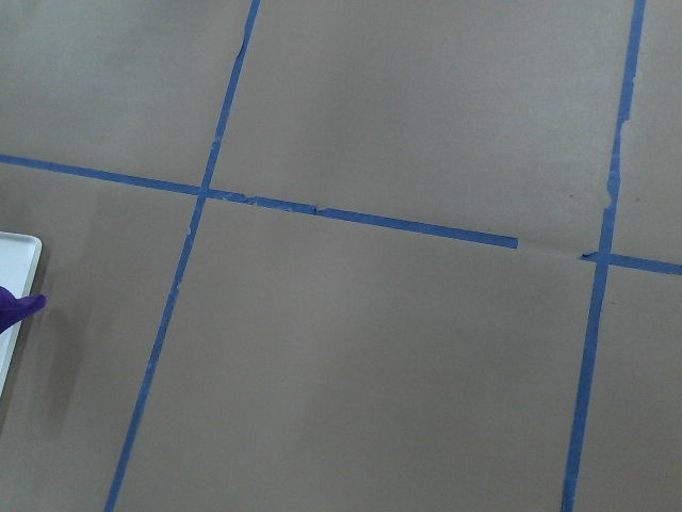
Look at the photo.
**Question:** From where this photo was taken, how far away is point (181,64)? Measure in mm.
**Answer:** 573 mm

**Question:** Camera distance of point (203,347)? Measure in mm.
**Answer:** 491 mm

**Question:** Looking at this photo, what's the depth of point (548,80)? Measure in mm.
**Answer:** 476 mm

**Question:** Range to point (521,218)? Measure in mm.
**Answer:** 453 mm

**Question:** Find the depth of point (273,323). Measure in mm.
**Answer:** 481 mm

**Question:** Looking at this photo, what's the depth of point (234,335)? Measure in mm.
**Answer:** 486 mm

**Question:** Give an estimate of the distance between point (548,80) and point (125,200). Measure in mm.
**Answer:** 460 mm

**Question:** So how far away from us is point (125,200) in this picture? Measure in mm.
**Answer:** 549 mm

